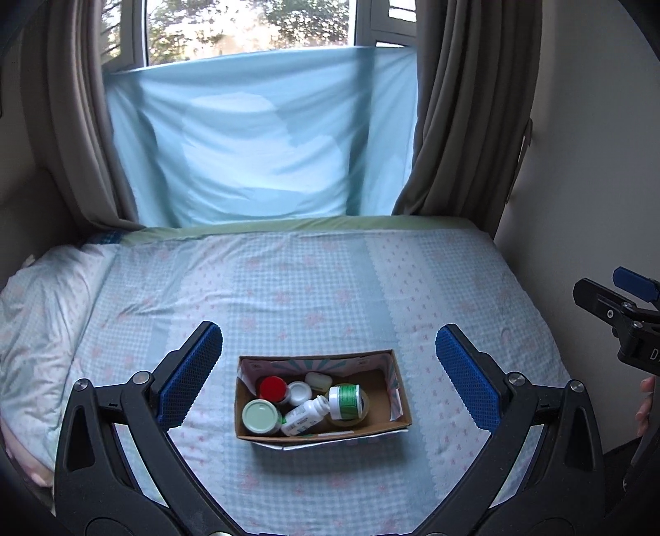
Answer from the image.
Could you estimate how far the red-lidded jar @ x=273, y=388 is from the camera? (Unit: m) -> 0.424 m
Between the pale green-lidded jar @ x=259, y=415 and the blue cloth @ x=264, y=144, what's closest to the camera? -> the pale green-lidded jar
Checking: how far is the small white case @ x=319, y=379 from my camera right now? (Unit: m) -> 0.490 m
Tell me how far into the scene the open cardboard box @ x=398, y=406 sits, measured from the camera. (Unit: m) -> 0.411 m
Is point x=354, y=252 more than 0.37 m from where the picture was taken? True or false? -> true
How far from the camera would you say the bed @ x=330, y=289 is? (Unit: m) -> 0.705 m
